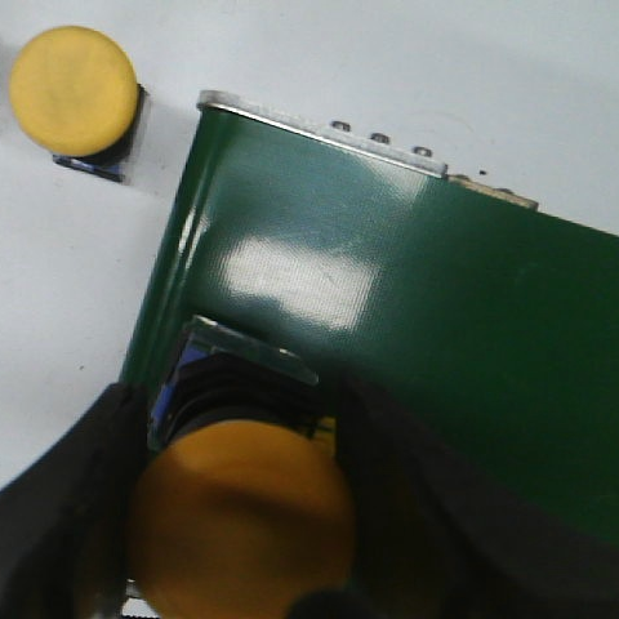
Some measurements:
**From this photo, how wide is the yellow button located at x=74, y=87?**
3.7cm.

